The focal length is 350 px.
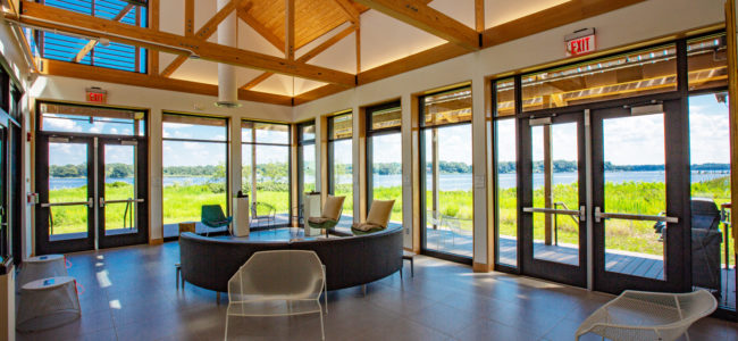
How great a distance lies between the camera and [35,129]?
6.16 metres

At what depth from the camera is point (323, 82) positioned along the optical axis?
7422 millimetres

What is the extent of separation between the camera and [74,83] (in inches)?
251

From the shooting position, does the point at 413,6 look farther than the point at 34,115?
No

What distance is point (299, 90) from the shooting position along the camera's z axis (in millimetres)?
8930

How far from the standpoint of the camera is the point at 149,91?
7121 mm

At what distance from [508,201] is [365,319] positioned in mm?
2798

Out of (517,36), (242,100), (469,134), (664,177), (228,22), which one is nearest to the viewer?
(664,177)

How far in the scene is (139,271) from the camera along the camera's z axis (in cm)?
517

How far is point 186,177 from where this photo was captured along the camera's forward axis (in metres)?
7.78

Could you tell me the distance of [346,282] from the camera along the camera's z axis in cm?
390

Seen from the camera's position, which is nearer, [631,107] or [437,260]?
[631,107]

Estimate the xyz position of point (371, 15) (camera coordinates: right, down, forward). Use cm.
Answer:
(6, -307, 699)

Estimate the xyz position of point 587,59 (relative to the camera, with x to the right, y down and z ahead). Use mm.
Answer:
(2634, -1334, 4258)

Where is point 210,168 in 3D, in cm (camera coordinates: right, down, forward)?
(-363, -4, 809)

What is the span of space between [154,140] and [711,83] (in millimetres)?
8589

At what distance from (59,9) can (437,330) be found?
5.64m

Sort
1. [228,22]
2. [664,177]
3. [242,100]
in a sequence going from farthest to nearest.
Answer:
1. [242,100]
2. [228,22]
3. [664,177]

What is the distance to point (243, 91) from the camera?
27.3 ft

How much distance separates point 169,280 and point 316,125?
188 inches

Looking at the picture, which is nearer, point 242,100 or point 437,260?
point 437,260

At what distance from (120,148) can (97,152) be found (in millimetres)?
393

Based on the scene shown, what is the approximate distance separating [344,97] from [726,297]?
21.0 feet
